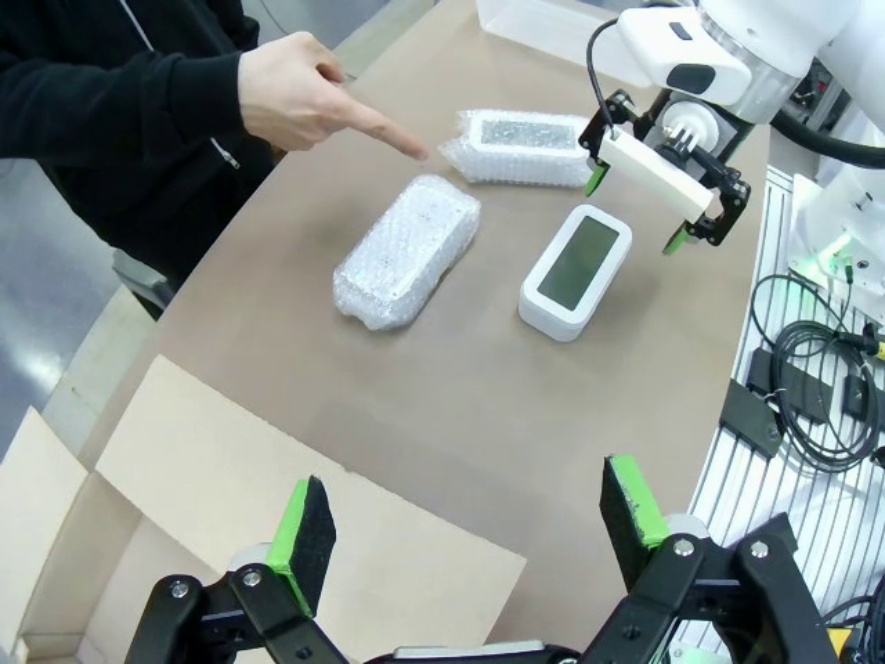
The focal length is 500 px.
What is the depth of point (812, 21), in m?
0.186
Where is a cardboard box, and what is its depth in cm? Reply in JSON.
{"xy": [188, 487], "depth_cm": 34.2}
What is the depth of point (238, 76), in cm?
34.6
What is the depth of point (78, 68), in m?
0.337
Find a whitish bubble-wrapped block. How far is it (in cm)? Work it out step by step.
Pixel: (389, 277)
Endpoints: (373, 225), (437, 280)
Size in pixels = sqrt((437 - 373)^2 + (280 - 225)^2) = 84 px
Physical size ≈ 8.5 cm
Distance from the camera = focal length * physical size / size in pixels = 500 * 8.5 / 84 = 50.6 cm
